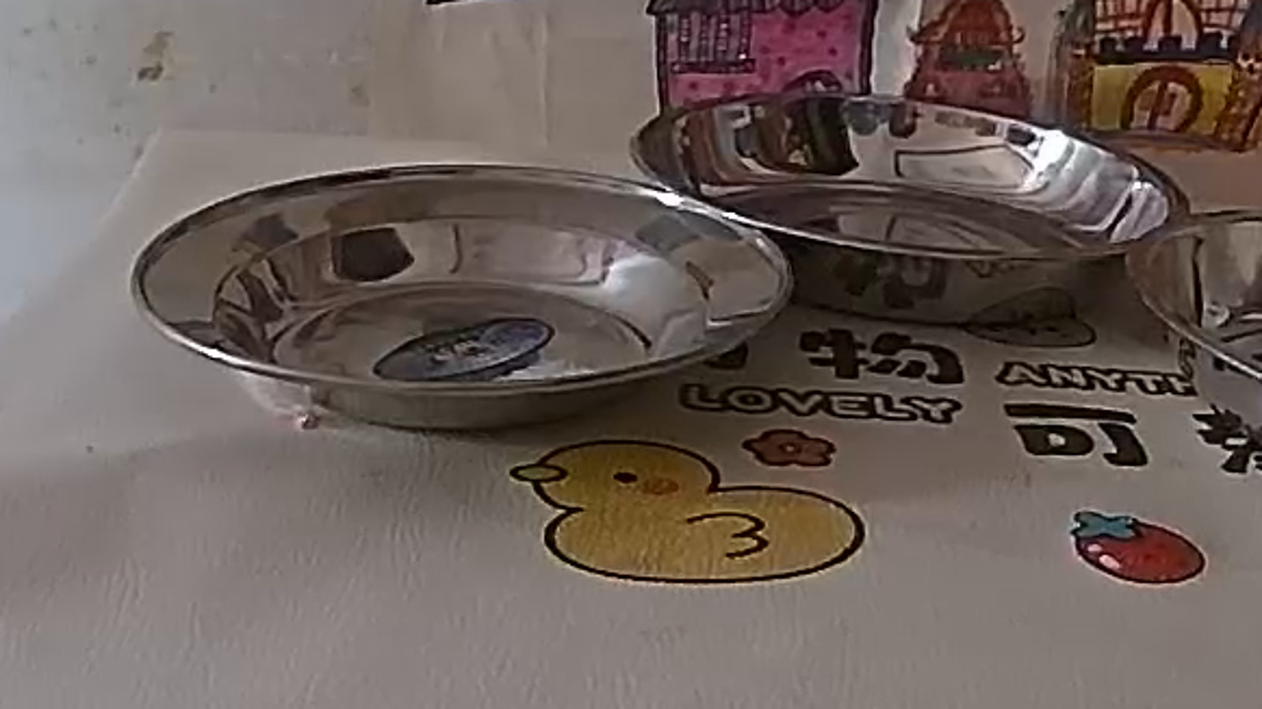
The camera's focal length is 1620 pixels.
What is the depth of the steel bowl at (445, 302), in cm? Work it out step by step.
Real size ≈ 15.8 cm
Opposite edges: (137, 299), (788, 299)
Size in pixels = 788 − 137 = 651 px
Distance from the camera = focal length × real size / size in pixels = 1620 × 15.8 / 651 = 39.3 cm
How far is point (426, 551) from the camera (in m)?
0.314
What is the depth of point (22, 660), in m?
0.261
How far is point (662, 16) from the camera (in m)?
0.559
